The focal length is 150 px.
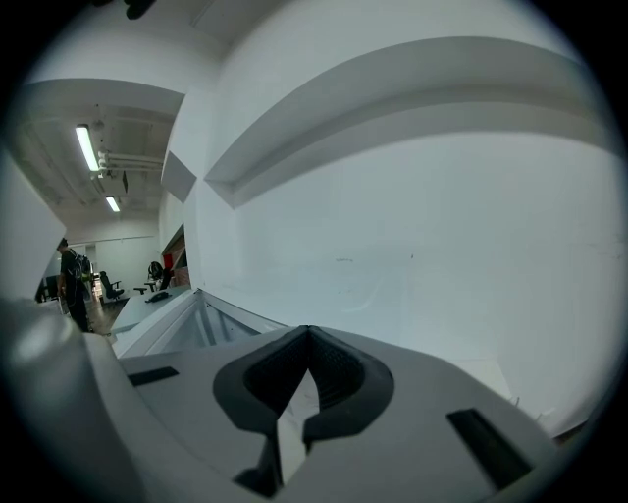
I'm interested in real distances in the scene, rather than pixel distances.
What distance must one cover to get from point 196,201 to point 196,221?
95mm

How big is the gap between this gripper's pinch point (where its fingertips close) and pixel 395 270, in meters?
0.306

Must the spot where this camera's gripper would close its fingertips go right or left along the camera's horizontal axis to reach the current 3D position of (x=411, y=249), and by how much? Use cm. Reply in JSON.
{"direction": "right", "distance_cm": 23.5}

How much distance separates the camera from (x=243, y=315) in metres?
0.196

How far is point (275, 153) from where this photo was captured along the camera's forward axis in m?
0.514

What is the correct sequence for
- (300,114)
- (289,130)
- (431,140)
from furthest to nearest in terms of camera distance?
(289,130), (300,114), (431,140)

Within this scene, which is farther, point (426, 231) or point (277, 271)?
point (277, 271)

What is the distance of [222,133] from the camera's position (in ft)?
1.478

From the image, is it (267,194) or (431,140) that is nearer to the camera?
(431,140)

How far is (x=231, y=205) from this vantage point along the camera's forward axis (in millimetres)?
709

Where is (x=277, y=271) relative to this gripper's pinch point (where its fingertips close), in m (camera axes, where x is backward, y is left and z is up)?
(-0.455, 0.134, -0.027)

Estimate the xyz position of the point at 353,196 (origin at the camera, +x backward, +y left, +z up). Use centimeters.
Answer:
(-37.3, -10.7, 14.4)

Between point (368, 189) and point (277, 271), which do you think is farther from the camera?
point (277, 271)

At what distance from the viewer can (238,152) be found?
46.7cm

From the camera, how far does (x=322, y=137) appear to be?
1.310 ft

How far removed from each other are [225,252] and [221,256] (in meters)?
0.028

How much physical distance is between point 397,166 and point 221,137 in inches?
25.66

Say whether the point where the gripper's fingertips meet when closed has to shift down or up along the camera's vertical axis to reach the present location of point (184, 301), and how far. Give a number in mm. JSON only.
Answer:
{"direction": "down", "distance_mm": 66}

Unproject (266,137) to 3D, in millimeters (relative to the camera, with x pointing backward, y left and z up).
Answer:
(-417, 160, 386)

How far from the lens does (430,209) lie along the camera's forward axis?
10.86 inches

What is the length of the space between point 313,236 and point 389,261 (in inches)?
9.06

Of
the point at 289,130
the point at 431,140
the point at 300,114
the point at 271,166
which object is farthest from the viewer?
the point at 271,166

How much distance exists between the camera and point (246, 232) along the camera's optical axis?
0.657 metres

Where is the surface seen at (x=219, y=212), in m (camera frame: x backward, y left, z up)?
(-0.660, 0.473, 0.193)

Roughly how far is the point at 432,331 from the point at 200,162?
3.612 ft

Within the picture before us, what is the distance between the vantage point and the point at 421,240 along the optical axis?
0.963 ft

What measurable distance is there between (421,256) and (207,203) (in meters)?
0.858
